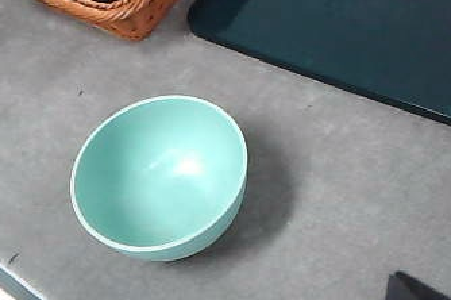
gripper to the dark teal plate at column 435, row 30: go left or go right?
right
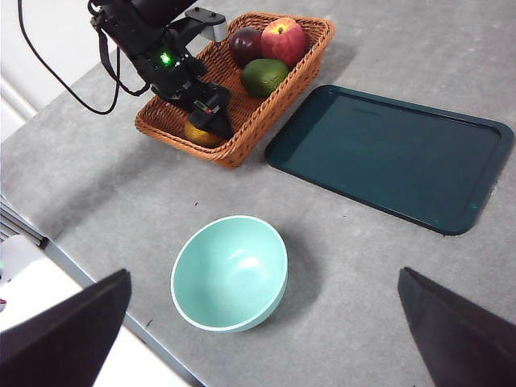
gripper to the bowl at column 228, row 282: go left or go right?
left
